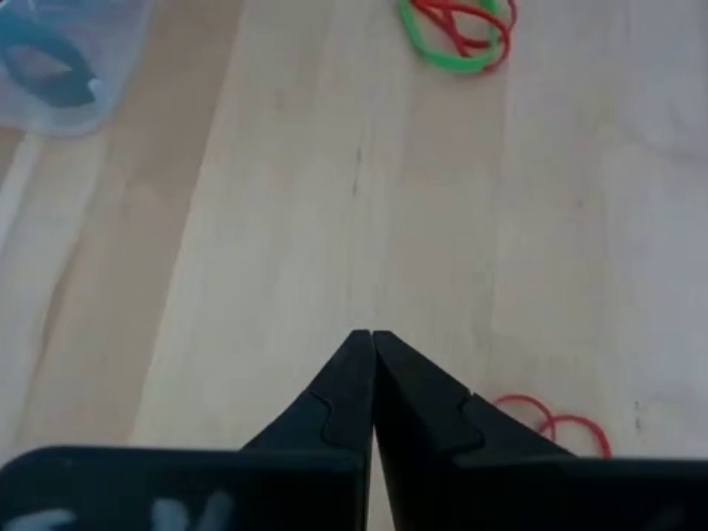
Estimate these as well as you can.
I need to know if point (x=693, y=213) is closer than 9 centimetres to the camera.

No.

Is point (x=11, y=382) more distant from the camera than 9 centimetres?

Yes.

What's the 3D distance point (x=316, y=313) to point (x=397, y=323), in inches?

About 1.4 inches.

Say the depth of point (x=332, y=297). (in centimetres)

About 20.7 centimetres.

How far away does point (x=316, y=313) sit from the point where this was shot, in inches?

About 8.0 inches.

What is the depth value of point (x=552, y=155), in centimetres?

About 23.2 centimetres.

